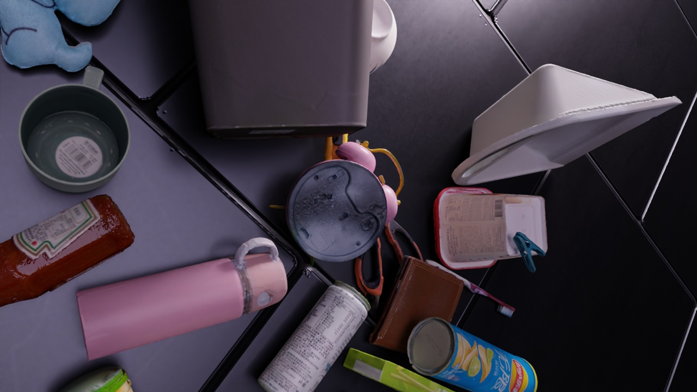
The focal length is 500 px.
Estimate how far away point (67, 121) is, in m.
0.412
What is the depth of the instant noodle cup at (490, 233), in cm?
68.2
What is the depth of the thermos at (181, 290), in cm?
50.2
